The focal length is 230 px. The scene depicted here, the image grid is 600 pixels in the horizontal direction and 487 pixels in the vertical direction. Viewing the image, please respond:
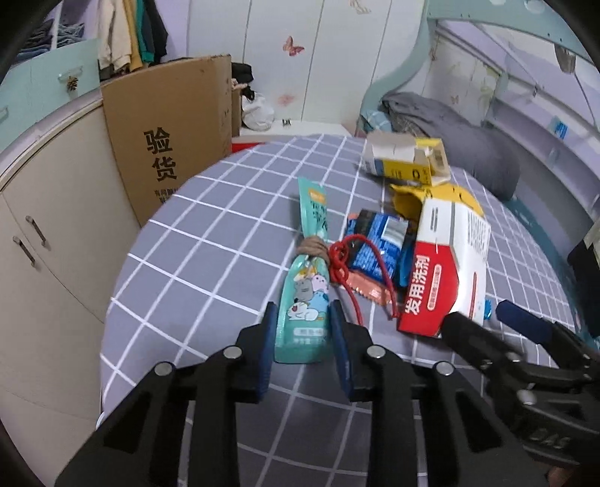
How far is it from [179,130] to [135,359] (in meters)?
0.77

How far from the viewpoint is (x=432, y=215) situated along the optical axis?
154mm

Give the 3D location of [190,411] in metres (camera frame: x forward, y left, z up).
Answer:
(0.088, 0.058, -0.084)

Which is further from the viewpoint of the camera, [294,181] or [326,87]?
[326,87]

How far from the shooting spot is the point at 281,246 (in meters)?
0.17

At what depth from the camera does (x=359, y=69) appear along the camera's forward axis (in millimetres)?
1062

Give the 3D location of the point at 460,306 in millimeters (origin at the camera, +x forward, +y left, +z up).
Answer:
(120, -102, -37)

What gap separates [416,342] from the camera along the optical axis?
0.13m

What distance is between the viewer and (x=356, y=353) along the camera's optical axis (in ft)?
0.26

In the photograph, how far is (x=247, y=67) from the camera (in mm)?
922

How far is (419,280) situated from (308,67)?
142.0 centimetres

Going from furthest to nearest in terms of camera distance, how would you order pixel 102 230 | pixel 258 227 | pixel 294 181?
1. pixel 102 230
2. pixel 294 181
3. pixel 258 227

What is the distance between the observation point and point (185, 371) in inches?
2.71

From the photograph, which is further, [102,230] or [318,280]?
[102,230]

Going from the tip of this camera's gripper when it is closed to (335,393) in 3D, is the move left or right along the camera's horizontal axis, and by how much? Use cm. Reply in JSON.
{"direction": "right", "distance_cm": 1.8}

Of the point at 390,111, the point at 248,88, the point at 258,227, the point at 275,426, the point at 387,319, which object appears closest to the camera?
the point at 275,426

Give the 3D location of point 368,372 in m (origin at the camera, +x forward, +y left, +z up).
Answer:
(0.068, -0.023, -0.042)

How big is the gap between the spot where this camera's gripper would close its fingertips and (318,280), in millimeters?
20

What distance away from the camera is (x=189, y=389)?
0.06 m

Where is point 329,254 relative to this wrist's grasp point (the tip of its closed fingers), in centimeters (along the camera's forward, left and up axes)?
(2.0, -1.8, 3.2)

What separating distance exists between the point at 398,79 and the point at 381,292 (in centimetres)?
157.0

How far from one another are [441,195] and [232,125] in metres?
1.10

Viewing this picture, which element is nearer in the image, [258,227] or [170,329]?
[170,329]

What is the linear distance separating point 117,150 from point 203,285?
2.851 feet

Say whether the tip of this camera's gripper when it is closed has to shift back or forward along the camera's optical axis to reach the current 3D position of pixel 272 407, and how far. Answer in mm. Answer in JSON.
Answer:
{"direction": "back", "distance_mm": 33}

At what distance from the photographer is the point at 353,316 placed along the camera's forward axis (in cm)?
13.9

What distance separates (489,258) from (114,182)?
110.5cm
